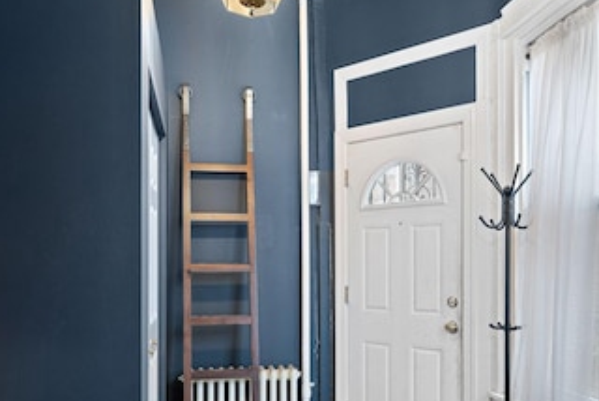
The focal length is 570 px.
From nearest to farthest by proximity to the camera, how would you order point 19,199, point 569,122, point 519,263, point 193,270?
1. point 19,199
2. point 569,122
3. point 519,263
4. point 193,270

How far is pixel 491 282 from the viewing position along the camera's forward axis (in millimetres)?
2819

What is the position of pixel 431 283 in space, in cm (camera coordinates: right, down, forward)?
(73, 47, 311)

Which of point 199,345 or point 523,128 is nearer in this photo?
point 523,128

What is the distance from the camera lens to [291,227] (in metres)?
3.58

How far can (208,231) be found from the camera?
11.4 ft

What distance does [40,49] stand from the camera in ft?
6.17

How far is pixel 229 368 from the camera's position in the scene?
327 centimetres

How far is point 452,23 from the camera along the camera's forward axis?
125 inches

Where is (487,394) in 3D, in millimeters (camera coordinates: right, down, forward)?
(952, 984, 2792)

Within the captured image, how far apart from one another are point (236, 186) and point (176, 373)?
1.18 metres

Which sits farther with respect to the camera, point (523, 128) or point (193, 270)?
point (193, 270)

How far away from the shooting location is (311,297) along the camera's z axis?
352cm

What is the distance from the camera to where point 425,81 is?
3245 mm

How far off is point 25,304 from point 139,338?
364 millimetres

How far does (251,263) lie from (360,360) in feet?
2.90

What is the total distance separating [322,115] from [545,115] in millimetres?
1520

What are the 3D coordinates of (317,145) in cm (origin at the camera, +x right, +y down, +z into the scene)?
(11, -33, 363)

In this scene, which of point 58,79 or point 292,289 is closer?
point 58,79

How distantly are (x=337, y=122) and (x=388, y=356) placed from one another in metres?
1.45

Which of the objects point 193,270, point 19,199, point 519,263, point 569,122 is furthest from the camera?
point 193,270

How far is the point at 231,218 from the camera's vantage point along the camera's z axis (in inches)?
132

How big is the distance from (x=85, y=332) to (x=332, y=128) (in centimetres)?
219
